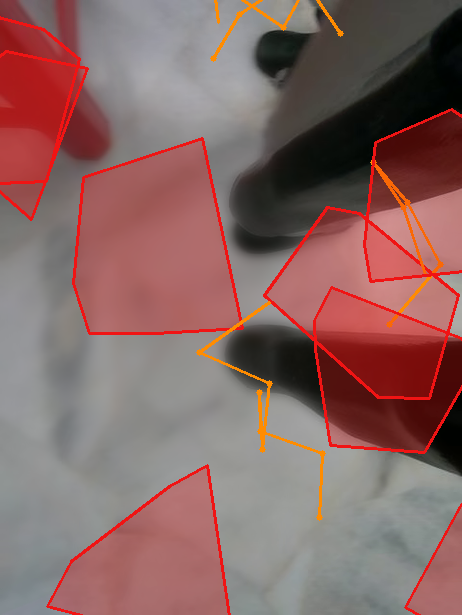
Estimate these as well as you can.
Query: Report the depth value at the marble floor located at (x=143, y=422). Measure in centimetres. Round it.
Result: 63
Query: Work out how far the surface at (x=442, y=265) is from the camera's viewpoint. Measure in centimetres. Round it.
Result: 64
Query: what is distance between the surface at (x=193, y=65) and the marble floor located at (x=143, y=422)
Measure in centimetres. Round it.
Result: 57
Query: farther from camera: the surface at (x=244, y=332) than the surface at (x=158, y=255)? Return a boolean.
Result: False
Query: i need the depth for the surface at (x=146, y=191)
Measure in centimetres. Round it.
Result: 61
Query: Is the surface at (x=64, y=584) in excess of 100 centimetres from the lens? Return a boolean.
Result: False
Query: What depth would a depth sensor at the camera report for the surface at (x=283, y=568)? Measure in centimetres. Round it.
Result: 66
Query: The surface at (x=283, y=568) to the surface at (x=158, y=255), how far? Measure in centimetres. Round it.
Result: 56
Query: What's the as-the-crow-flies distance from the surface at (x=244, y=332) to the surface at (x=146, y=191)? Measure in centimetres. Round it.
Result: 56
